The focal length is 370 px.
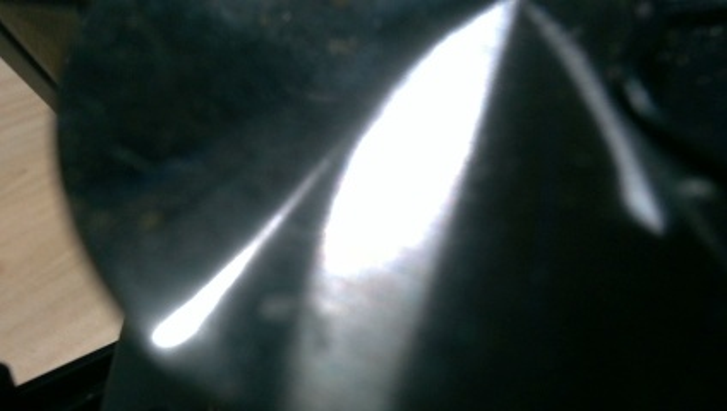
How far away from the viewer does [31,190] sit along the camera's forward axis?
0.224 meters

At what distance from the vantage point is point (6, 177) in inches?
9.02

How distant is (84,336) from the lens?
0.576 ft

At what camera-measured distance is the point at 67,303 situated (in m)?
0.185

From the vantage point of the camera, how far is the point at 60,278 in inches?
7.56

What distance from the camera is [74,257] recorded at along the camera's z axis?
19.9cm

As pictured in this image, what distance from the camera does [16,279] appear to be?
19.0 centimetres

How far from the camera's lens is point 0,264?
195mm

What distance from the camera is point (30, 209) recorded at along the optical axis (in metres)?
0.216
